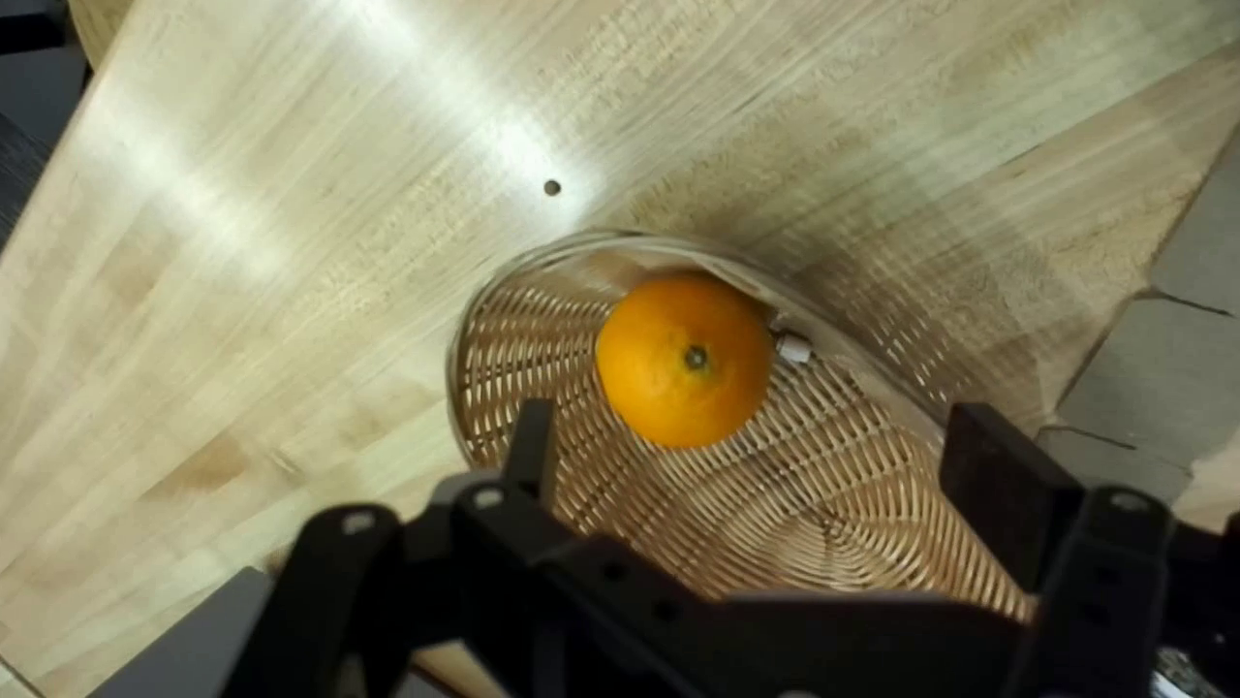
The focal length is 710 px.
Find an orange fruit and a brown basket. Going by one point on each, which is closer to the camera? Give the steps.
Orange fruit: pixel (682, 352), depth ≈ 21.0 cm
Brown basket: pixel (802, 507), depth ≈ 27.5 cm
Compare the depths: 21.0 < 27.5
Closer to the camera: orange fruit
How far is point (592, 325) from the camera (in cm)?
27.2
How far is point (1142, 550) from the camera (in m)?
0.098
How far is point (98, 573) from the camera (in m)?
0.572
